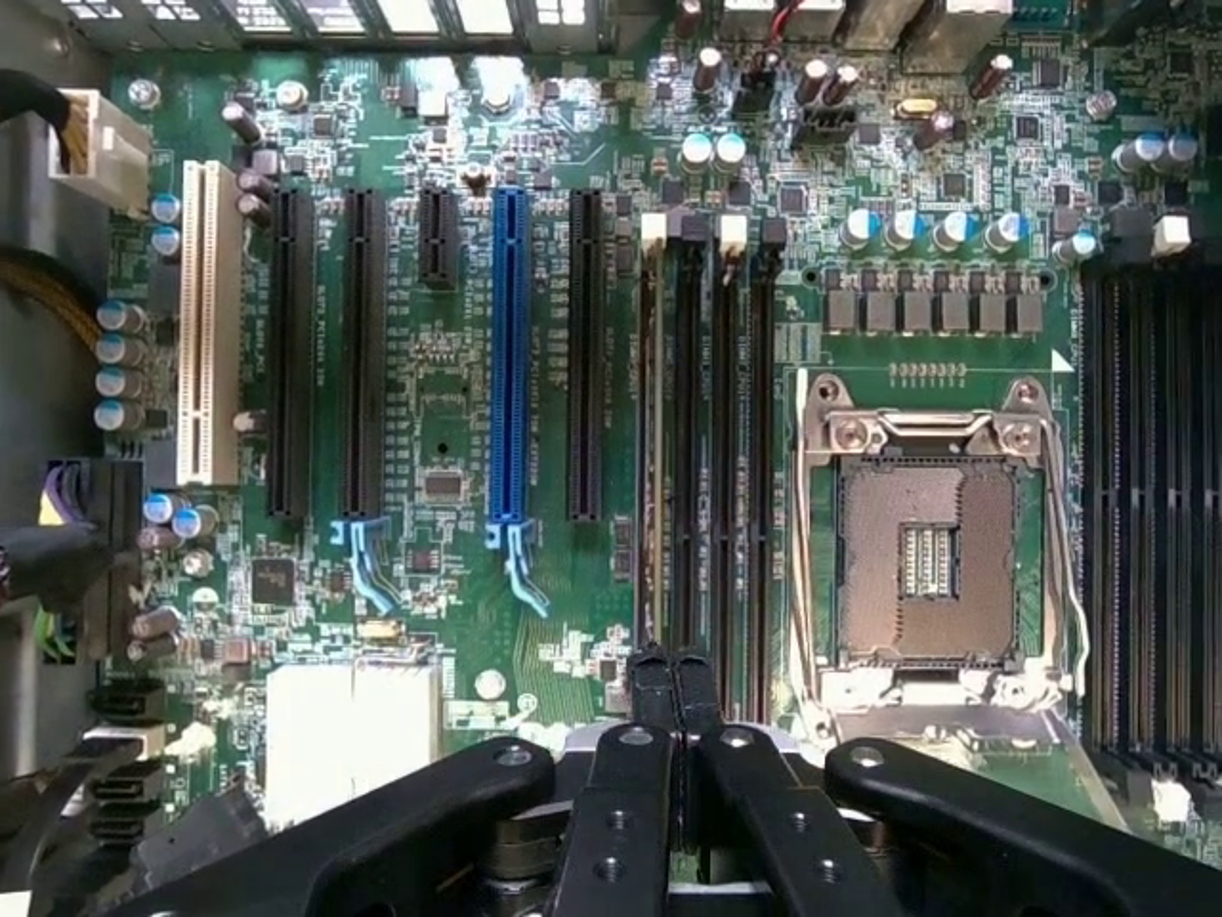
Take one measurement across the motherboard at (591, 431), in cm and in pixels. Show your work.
True size ≈ 27.1 cm
Edges: (107, 431), (1081, 431)
Size in pixels = 1081 - 107 = 974 px
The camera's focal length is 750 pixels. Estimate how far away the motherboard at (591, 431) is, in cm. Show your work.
Depth = focal length * true size / size in pixels = 750 * 27.1 / 974 = 20.9 cm
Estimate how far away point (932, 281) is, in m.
0.21
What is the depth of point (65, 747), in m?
0.20
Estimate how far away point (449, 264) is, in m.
0.20
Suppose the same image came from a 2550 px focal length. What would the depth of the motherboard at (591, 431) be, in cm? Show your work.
Depth = focal length * true size / size in pixels = 2550 * 27.1 / 974 = 70.9 cm
